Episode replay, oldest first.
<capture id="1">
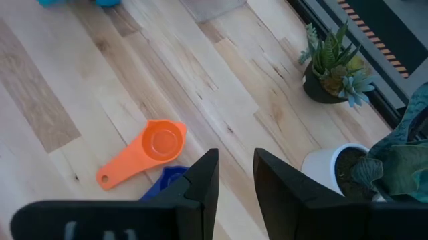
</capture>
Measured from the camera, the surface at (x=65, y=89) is 13 in away.
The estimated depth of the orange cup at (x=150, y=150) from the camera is 12 in.
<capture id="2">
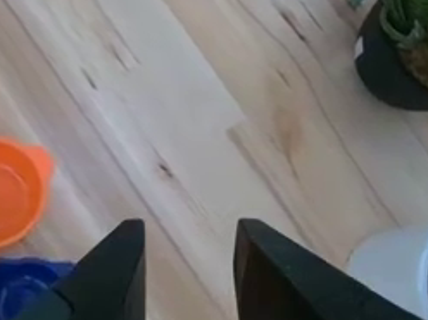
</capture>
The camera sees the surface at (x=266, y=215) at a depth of 15 in.
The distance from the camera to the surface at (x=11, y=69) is 13 in.
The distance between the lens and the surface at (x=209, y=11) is 16 in.
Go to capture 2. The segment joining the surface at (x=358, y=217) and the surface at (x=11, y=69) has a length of 10 in.
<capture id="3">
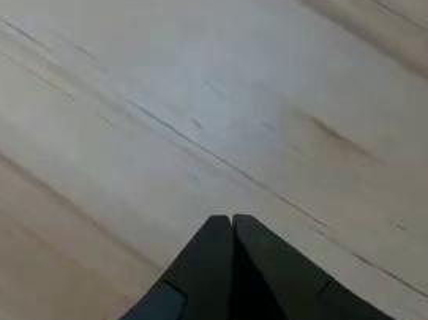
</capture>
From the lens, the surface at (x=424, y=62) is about 5 in away.
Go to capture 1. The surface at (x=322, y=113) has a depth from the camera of 17 in.
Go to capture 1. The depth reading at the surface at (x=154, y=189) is 11 in.
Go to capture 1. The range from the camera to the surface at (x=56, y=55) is 13 in.
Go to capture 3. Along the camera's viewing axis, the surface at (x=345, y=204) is 5 in out.
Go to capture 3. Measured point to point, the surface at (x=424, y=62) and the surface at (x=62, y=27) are 4 in apart.
